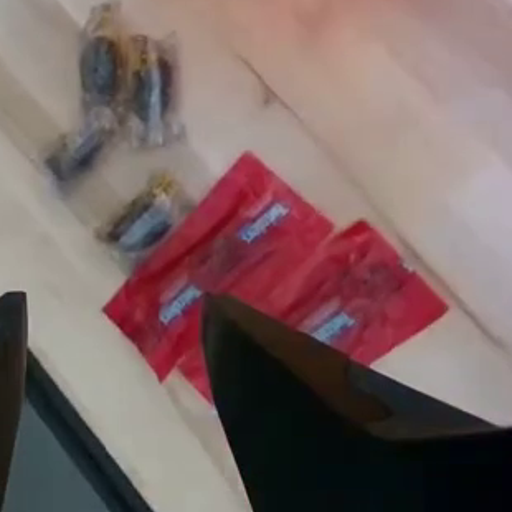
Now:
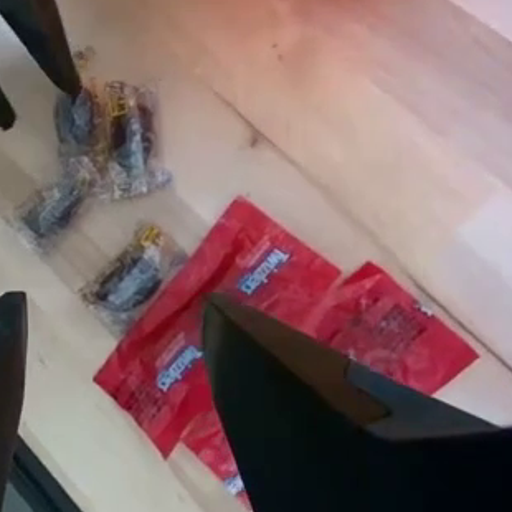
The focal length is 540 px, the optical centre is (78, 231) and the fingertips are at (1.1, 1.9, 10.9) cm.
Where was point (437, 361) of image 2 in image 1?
[413, 313]
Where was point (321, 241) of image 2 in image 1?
[319, 198]
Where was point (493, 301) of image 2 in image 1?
[471, 262]
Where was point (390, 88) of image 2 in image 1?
[401, 56]
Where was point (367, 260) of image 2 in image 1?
[360, 218]
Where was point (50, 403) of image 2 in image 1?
[62, 329]
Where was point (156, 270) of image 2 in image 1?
[165, 215]
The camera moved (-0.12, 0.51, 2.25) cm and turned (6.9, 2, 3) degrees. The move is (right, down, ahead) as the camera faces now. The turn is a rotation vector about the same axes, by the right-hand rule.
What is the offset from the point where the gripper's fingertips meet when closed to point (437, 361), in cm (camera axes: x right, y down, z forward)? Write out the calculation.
Match in image 1: (413, 313)
Lens distortion: small
Corrected for the turn = (413, 313) rotated by (-6.9, -2, -3) degrees = (400, 361)
Shift in x = 400 - 437 = -37 px
Pixels from centre = 400 - 78 = 322 px
Depth = (focal length * move right - pixels from centre * move ahead) / shift = (540 * (-0.12) - 322 * 2.25) / (-37) = (-64.8 - 724.5) / (-37) = -789.3 / (-37) = 21.3 cm
Right of the camera ~ 14.3 cm
Down from the camera ~ 5.2 cm
Offset = (right, down, depth) - fingertips = (14.3, 5.2, 21.3) - (1.1, 1.9, 10.9) = (13.2, 3.3, 10.4) cm
Would the fingertips close on that exact spot? no
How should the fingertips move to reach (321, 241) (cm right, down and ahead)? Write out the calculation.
Match in image 1: (319, 198)
Lens distortion: small
Corrected for the turn = (319, 198) rotated by (-6.9, -2, -3) degrees = (296, 251)
Shift in x = 296 - 321 = -25 px
Pixels from centre = 296 - 78 = 218 px
Depth = (focal length * move right - pixels from centre * move ahead) / shift = (540 * (-0.12) - 218 * 2.25) / (-25) = (-64.8 - 490.5) / (-25) = -555.3 / (-25) = 22.2 cm
Right of the camera = (x - centre x) * depth / focal length = (321 - 78) * 22.2 / 540 = 10.0 cm
Down from the camera = (y - centre y) * depth / focal length = (241 - 231) * 22.2 / 540 = 0.4 cm
Offset = (right, down, depth) - fingertips = (10.0, 0.4, 22.2) - (1.1, 1.9, 10.9) = (8.9, -1.5, 11.3) cm
Would the fingertips close on that exact spot? no
